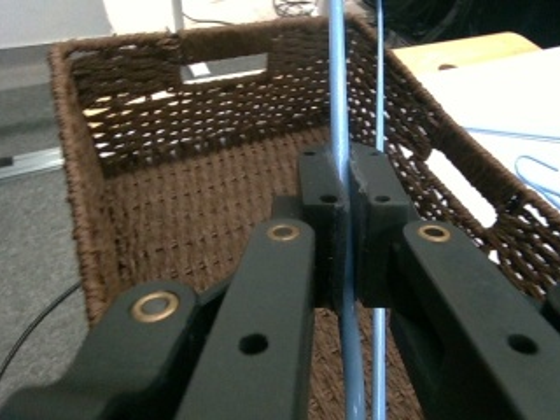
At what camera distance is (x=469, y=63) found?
609 mm

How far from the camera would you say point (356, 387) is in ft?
0.341

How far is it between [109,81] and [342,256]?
0.284 m

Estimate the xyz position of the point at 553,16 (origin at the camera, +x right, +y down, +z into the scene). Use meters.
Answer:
(0.933, -0.660, 1.210)

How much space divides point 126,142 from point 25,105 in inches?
54.11

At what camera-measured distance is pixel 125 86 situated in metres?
0.314

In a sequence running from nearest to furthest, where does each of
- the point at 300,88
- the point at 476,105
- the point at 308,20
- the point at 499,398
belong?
the point at 499,398, the point at 308,20, the point at 300,88, the point at 476,105

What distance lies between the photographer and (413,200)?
12.95 inches

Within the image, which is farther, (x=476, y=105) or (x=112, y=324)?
(x=476, y=105)

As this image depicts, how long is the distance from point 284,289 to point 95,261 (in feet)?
0.464

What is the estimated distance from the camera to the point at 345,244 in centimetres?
9.1

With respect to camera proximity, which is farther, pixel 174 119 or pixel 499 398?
pixel 174 119

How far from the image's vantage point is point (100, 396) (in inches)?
1.87

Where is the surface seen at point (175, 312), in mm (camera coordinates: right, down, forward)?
(-17, 17, 64)

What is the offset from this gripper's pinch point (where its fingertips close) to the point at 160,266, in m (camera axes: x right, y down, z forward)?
(-0.105, 0.048, 0.193)

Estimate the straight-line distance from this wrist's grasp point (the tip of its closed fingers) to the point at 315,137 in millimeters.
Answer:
315

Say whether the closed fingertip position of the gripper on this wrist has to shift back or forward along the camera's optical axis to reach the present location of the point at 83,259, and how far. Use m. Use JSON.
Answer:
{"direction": "forward", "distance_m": 0.067}

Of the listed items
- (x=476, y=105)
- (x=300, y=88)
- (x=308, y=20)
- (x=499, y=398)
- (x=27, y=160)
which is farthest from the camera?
(x=27, y=160)

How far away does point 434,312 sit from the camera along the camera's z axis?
0.063 meters

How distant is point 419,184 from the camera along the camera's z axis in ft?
1.057

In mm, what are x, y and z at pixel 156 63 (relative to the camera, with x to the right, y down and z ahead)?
(-97, -116, 310)

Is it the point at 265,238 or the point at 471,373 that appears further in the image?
the point at 265,238

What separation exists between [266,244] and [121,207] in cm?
28.7

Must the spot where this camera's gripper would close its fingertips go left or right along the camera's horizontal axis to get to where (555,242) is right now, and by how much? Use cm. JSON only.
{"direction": "right", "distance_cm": 16.1}

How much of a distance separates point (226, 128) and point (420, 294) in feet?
1.160

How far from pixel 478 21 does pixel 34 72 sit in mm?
1720

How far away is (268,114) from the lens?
0.407 metres
